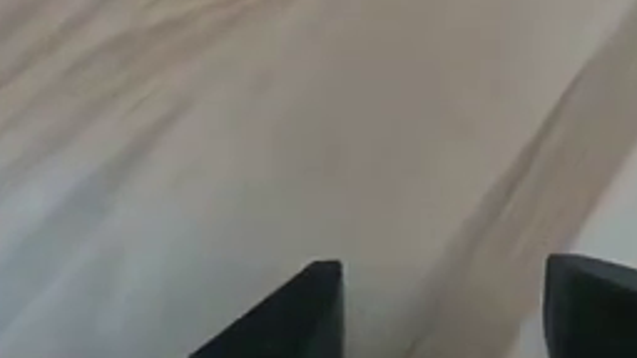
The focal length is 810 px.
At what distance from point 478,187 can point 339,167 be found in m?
0.021

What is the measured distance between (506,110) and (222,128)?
0.044 meters

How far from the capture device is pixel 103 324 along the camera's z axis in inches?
4.31

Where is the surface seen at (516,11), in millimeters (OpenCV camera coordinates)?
(33, -28, 132)

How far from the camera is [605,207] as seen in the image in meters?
0.121

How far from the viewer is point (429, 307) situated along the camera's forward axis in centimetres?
11.4

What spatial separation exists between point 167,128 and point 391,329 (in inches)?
1.72

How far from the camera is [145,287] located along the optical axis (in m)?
0.112

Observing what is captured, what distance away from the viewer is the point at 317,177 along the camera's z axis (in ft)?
0.392

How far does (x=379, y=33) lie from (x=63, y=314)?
6.3cm

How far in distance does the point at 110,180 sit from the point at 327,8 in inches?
1.72

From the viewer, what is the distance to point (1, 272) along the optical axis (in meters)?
0.110

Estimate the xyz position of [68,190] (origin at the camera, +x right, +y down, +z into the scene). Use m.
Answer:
(-0.035, 0.001, 0.115)

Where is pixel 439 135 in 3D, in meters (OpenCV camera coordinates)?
(0.019, -0.007, 0.123)

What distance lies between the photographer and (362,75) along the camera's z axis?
0.126 meters

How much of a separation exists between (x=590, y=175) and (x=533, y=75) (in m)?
0.019

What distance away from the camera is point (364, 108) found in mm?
124

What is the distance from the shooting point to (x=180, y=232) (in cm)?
11.5
